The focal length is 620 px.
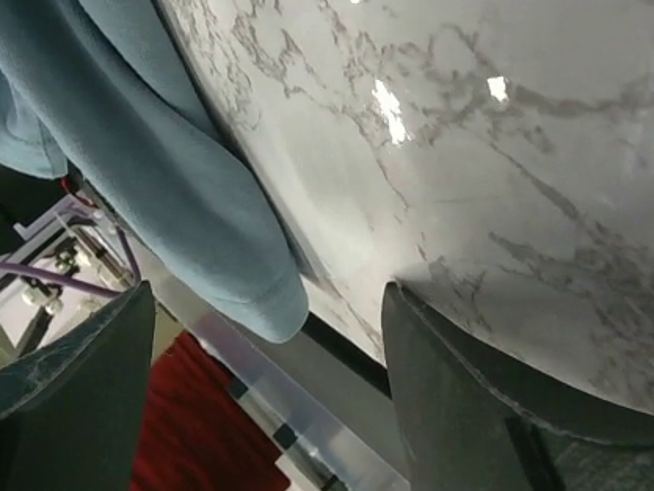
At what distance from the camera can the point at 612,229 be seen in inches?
3.13

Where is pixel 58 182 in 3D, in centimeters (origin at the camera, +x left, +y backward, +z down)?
(22.9, -50.4, -5.4)

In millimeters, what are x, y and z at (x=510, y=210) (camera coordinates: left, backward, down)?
(-27, -93, -5)

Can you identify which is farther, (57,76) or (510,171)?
(57,76)

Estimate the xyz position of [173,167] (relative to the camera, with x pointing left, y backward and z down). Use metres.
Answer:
(0.040, -0.156, -0.020)

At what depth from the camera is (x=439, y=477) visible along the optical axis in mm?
104

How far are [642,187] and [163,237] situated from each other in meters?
0.121

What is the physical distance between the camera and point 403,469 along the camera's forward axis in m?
0.324

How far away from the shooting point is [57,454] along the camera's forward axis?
8.1cm

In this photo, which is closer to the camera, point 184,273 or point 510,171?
point 510,171

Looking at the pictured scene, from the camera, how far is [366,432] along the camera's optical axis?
33.3 cm

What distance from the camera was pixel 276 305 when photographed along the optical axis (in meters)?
0.189

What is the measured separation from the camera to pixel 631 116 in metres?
0.064

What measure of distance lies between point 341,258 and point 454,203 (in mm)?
67

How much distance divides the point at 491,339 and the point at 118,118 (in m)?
0.099

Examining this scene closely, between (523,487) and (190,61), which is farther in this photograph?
(190,61)

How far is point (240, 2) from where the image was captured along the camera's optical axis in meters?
0.104

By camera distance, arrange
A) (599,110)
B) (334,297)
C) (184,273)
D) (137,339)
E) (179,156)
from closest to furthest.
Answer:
(599,110) < (137,339) < (179,156) < (184,273) < (334,297)

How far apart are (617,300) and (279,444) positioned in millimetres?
768

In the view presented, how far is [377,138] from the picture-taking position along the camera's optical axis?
0.345 ft

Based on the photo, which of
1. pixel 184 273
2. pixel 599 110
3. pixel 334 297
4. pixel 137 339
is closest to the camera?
pixel 599 110

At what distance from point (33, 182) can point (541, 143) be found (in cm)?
49.7

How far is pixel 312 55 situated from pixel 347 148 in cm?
2.1
